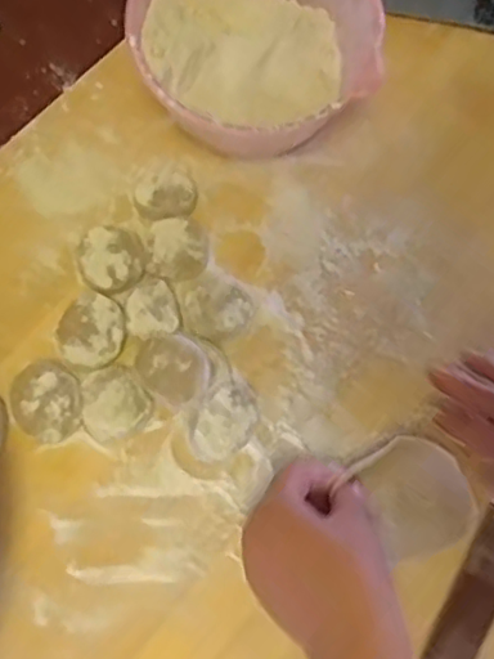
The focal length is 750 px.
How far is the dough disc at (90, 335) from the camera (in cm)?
47.4
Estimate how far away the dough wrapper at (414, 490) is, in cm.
44.4
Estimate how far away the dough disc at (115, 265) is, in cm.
48.7
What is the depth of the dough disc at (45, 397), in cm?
45.7
